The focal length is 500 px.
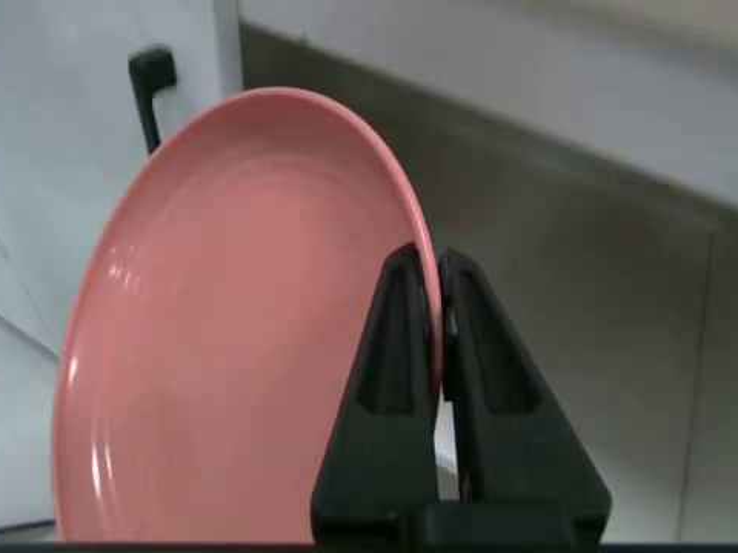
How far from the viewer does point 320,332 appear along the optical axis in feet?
0.492

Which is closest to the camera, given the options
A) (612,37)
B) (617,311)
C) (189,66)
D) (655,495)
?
(612,37)

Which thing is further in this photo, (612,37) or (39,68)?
(39,68)

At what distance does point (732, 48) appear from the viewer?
0.125m

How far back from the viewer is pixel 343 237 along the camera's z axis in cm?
14.6

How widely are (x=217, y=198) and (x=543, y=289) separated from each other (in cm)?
42.9

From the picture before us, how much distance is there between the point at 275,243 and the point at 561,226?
510 millimetres

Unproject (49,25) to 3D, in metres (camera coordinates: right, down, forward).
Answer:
(-0.174, -0.138, 0.279)

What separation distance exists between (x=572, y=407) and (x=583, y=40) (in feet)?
1.202

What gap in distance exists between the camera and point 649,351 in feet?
1.577

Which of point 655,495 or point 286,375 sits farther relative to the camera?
point 655,495

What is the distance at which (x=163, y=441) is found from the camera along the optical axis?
17.8 cm

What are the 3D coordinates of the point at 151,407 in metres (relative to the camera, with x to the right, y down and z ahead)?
(-0.079, 0.048, 0.184)

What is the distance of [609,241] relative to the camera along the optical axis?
1.903ft

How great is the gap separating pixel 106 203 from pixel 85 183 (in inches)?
0.80

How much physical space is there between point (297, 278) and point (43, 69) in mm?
261

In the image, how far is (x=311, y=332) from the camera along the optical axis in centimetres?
15.2

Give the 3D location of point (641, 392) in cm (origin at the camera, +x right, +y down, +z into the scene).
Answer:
(25.5, 10.9, 45.1)

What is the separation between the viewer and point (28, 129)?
35.8 centimetres

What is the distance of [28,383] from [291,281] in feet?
2.982

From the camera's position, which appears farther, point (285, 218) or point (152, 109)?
point (152, 109)

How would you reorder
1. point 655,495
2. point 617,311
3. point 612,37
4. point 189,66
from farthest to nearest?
point 617,311
point 655,495
point 189,66
point 612,37

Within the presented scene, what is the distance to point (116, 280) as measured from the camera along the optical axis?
19.3 cm
